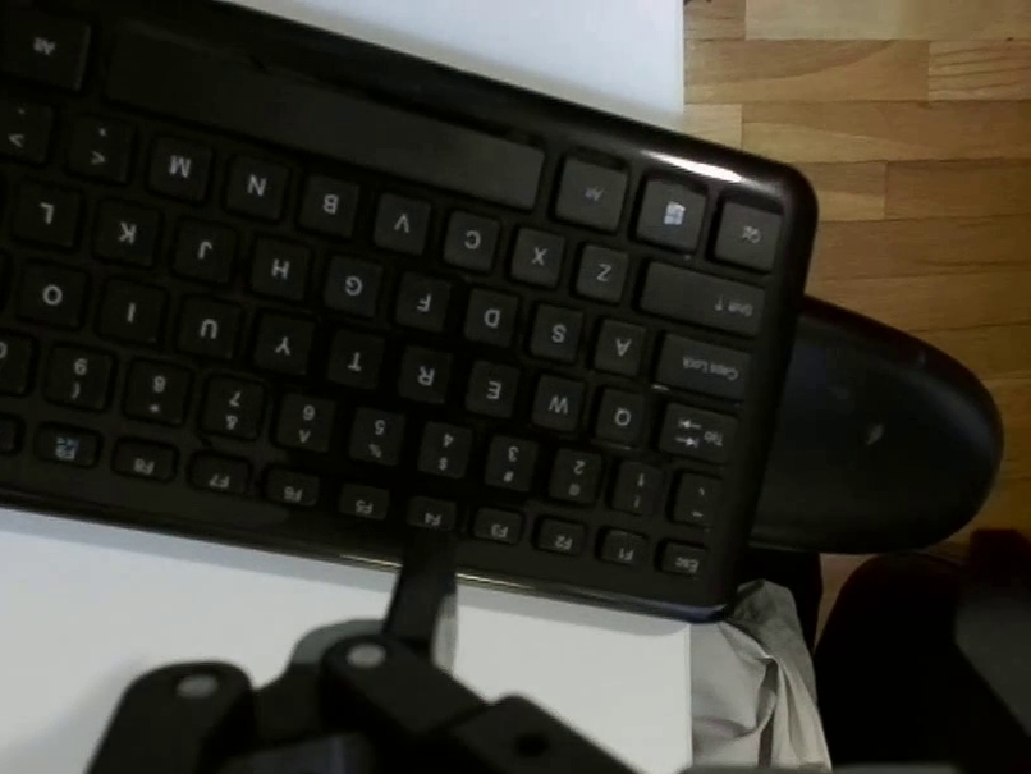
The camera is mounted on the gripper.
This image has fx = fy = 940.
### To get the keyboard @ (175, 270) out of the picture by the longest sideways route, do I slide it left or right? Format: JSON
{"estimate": "right"}

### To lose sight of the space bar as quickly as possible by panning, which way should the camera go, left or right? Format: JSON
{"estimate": "right"}

